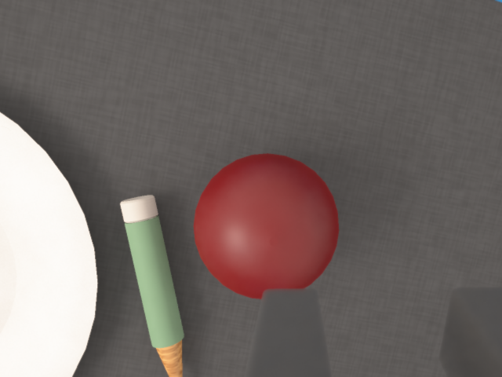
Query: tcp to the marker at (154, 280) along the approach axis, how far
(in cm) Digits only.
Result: 13.9
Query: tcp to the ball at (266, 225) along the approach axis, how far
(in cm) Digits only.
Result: 10.3
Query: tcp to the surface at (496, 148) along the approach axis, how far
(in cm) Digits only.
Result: 19.5
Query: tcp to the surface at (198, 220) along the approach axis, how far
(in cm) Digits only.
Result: 12.1
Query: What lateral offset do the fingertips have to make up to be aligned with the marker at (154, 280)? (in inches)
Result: left by 3.3
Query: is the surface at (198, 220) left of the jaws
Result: yes
